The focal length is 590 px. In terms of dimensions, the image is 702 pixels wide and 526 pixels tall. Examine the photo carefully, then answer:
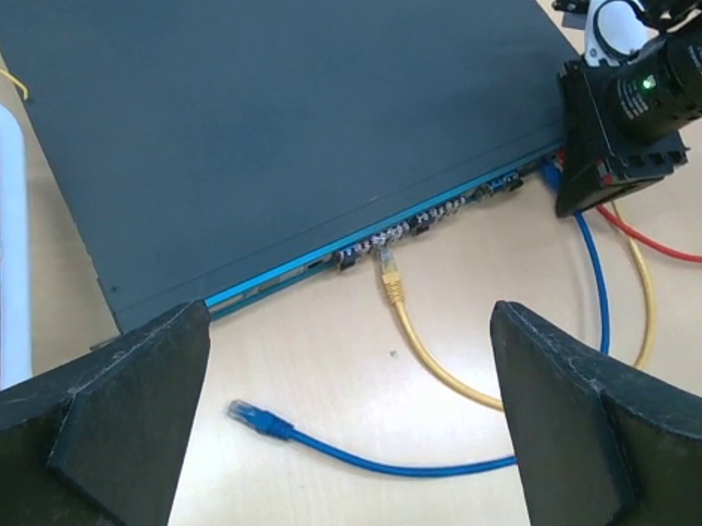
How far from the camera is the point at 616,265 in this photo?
19.00 inches

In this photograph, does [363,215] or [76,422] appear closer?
[76,422]

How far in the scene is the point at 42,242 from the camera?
1.342 feet

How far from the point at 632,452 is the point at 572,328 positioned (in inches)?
16.11

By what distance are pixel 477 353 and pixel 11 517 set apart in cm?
38.8

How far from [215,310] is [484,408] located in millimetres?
201

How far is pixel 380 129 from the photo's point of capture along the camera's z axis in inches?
17.35

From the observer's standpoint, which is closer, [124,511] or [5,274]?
[124,511]

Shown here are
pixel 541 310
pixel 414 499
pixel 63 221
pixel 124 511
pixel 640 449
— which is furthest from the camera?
pixel 541 310

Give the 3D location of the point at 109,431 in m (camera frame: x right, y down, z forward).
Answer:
(-0.039, 0.027, 0.096)

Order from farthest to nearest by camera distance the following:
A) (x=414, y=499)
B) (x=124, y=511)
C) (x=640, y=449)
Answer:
(x=414, y=499)
(x=124, y=511)
(x=640, y=449)

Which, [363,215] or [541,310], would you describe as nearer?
[363,215]

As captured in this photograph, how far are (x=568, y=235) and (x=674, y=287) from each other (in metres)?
0.101

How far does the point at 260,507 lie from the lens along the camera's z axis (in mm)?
371

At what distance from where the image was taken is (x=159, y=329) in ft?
0.397

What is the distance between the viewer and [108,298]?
0.360 meters

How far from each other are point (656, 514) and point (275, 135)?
0.389 meters

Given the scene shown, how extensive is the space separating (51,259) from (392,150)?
9.90 inches

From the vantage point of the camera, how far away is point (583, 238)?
1.600ft

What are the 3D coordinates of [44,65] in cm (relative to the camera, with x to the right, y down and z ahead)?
(-21.7, -14.0, 41.4)

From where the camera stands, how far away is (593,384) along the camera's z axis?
88 millimetres

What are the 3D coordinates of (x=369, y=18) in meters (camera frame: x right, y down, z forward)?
(0.016, -0.204, 0.480)

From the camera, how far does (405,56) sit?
472 millimetres
